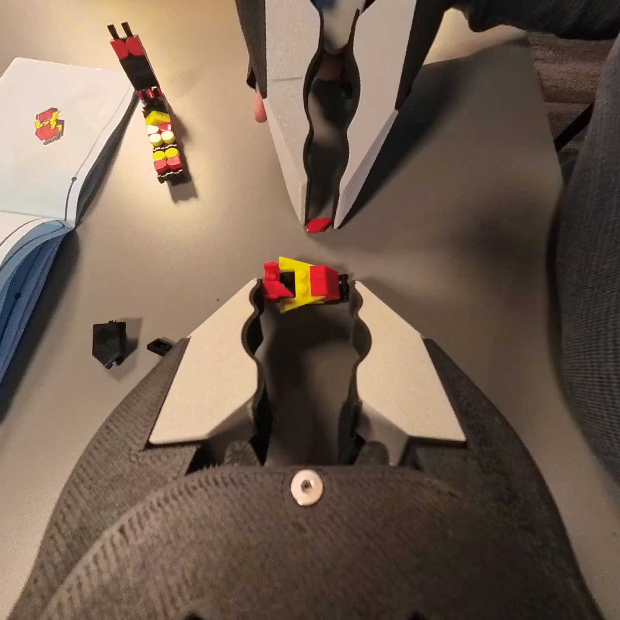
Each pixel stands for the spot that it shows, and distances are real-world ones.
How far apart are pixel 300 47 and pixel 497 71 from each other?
19.3 centimetres

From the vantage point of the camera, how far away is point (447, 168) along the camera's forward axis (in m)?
0.182

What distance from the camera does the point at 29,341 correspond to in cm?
14.1

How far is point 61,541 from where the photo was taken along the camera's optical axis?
0.152ft

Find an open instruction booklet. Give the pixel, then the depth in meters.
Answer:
[40,140], 0.173 meters

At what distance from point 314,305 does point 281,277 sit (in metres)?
0.026

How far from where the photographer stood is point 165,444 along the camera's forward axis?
0.200 ft

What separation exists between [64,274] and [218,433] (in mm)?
160

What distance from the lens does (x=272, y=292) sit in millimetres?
132

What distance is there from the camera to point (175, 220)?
165 millimetres

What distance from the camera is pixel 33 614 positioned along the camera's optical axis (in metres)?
0.039

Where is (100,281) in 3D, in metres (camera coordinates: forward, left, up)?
(0.152, 0.122, 0.017)

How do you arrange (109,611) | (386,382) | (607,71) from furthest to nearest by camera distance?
1. (607,71)
2. (386,382)
3. (109,611)

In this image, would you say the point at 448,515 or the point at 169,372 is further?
the point at 169,372

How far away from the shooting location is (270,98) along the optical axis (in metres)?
0.128

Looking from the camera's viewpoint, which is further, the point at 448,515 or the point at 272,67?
the point at 272,67

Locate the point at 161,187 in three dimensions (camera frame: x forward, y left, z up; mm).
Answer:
(172, 98, 81)

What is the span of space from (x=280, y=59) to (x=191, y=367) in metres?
0.144
